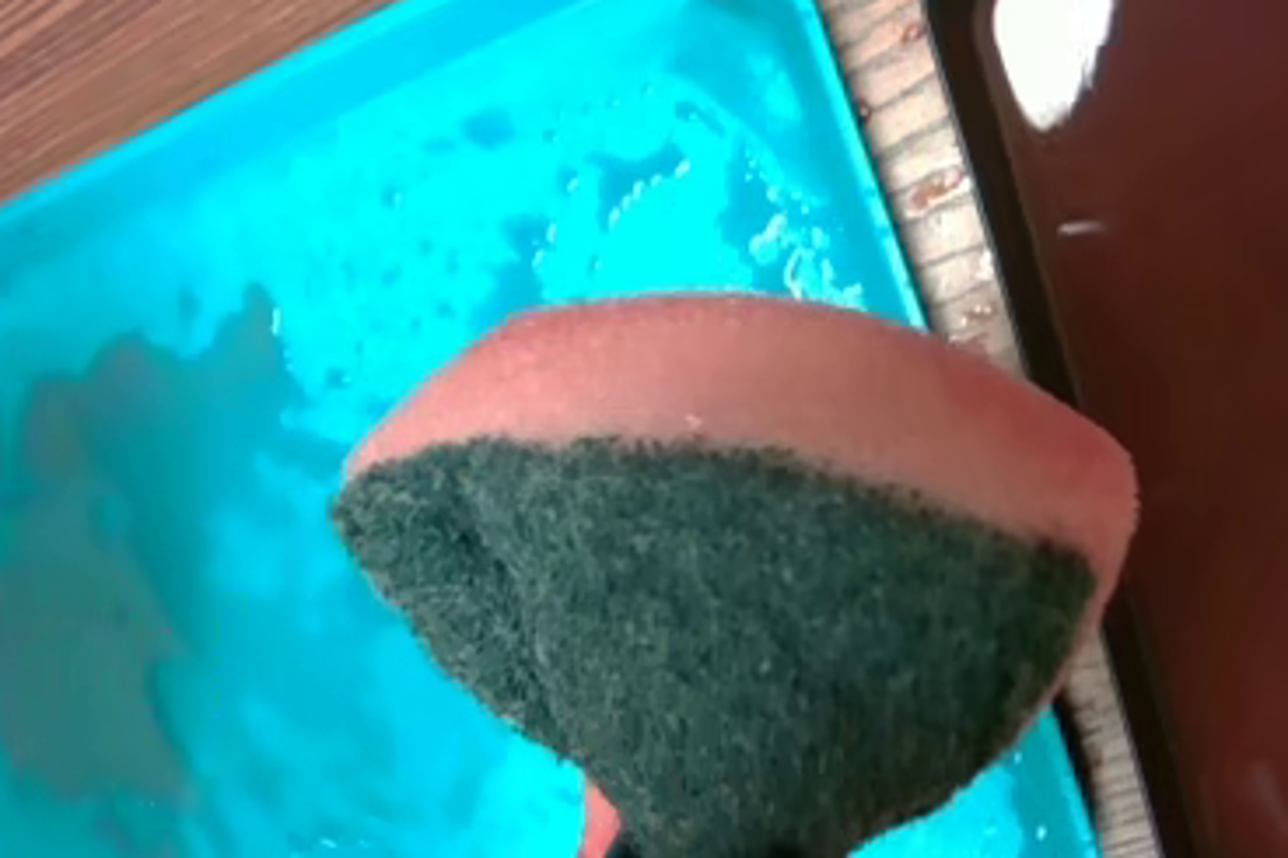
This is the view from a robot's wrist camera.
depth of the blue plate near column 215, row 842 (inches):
14.5
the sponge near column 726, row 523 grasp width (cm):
4.0
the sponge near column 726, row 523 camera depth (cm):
7.1
